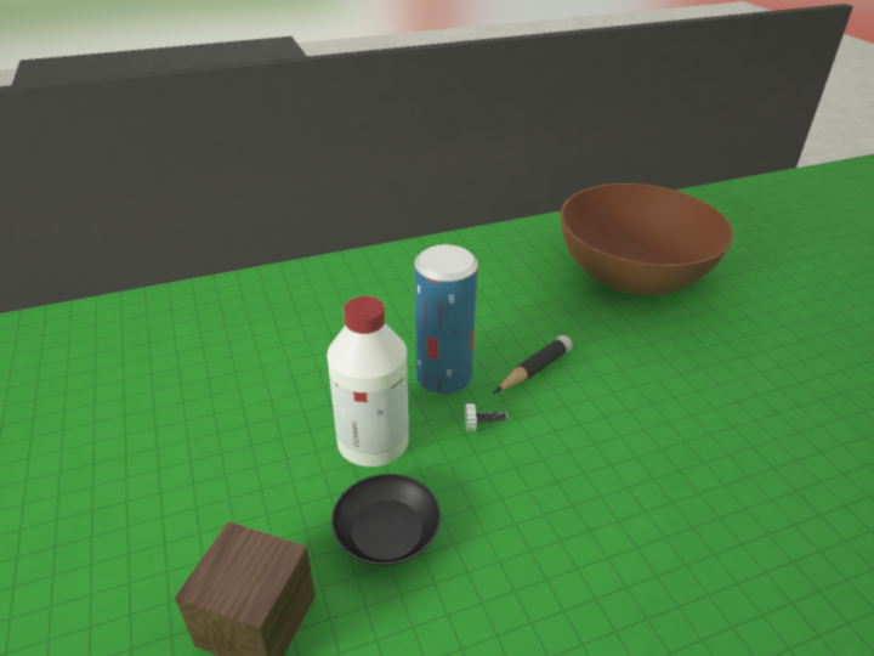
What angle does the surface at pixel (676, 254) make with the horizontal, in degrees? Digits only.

39

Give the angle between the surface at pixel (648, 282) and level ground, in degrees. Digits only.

66

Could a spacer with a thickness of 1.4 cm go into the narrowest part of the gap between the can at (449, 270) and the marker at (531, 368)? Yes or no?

yes

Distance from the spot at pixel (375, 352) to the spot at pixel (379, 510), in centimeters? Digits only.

12.3

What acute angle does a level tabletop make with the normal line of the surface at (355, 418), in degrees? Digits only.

0

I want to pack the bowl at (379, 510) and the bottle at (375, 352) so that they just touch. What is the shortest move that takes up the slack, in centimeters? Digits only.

2.6

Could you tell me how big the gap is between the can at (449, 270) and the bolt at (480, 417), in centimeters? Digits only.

2.9

